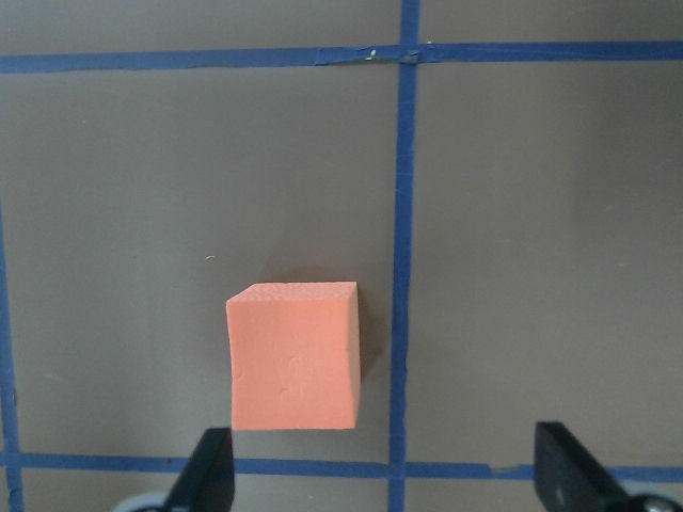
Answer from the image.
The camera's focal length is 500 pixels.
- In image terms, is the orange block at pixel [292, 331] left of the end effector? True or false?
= true
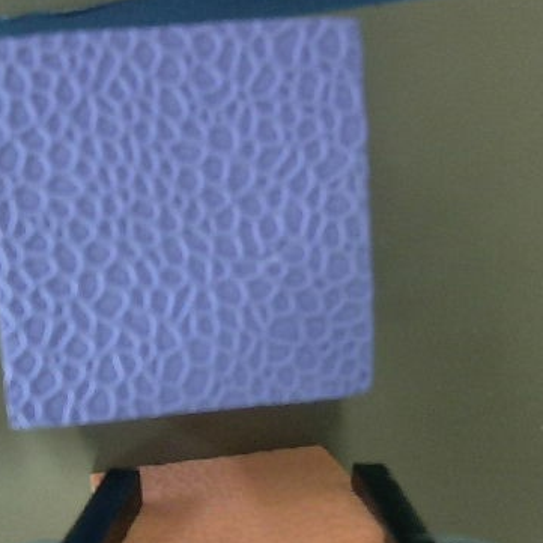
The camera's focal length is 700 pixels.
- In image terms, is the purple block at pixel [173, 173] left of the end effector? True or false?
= true
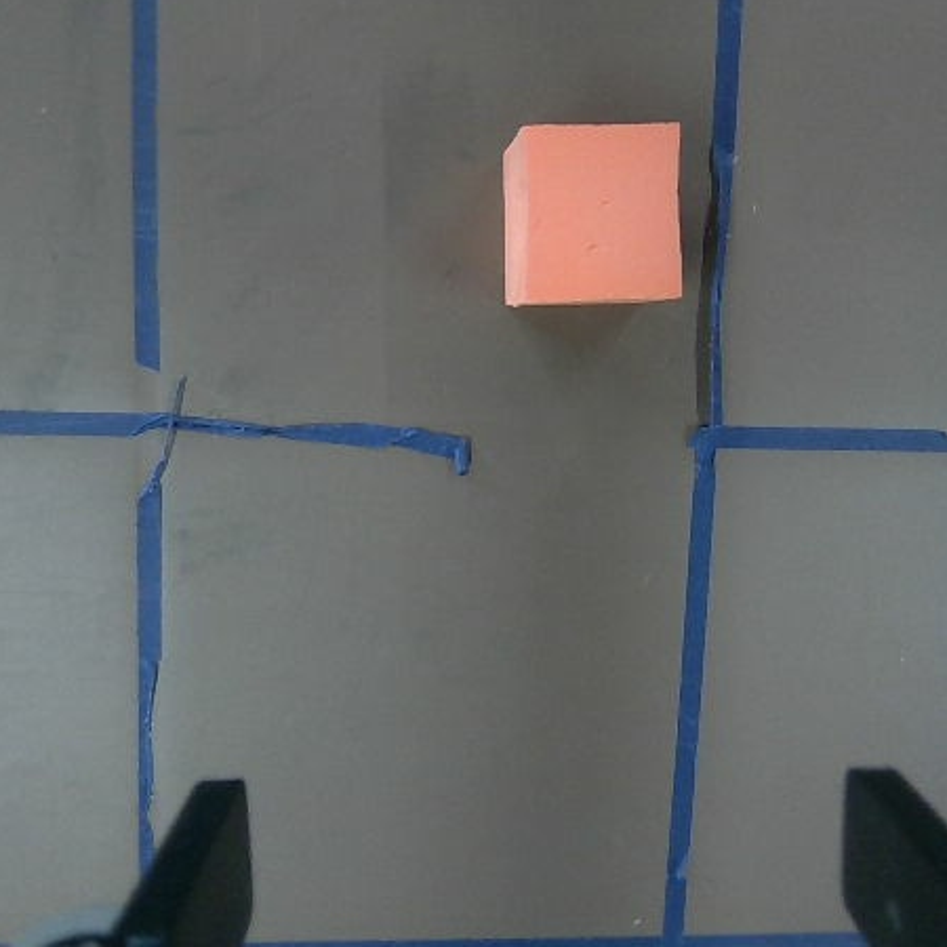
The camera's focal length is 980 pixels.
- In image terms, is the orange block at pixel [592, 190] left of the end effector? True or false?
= false
